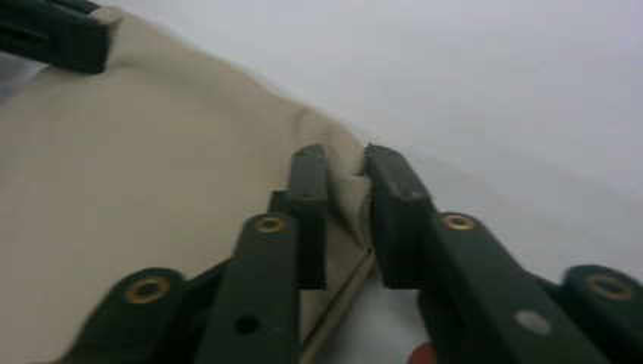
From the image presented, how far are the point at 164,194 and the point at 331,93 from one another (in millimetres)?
73

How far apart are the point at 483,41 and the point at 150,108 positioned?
0.14 metres

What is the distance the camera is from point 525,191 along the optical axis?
10.2 centimetres

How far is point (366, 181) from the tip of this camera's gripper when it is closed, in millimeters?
22

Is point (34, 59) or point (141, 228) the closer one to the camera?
point (141, 228)

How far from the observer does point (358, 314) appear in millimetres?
94

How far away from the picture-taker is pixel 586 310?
5.6 centimetres

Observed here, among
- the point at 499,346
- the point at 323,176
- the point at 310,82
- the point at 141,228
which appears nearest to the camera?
the point at 499,346

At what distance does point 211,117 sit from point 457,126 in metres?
0.09

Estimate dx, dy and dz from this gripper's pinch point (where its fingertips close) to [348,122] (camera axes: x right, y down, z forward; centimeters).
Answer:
(0.1, -2.9, 1.3)

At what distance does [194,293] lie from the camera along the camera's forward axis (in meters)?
0.06

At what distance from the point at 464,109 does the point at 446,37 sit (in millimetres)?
36

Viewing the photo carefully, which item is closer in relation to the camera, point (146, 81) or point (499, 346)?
point (499, 346)

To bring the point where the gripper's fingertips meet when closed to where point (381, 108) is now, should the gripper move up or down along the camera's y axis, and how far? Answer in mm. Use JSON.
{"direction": "up", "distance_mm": 34}

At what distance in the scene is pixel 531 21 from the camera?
127 millimetres

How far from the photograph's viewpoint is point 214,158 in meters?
0.12

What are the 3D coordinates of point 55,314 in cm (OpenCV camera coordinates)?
(-8.5, 4.2, 10.4)

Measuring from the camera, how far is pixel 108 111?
0.14m

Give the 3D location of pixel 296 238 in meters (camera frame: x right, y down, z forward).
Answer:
(-0.005, 0.012, 0.067)

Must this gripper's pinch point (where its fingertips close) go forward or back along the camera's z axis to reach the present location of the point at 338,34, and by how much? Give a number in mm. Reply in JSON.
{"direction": "forward", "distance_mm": 32}

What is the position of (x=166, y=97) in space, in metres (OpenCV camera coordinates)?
(-0.063, -0.034, 0.133)

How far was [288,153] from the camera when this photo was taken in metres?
0.10

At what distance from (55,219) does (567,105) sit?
0.19m

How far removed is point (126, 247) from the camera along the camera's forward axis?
0.11 metres

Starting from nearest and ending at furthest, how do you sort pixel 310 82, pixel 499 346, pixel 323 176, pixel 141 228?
pixel 499 346 → pixel 323 176 → pixel 141 228 → pixel 310 82

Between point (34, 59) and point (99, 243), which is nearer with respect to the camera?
point (99, 243)

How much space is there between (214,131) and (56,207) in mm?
68
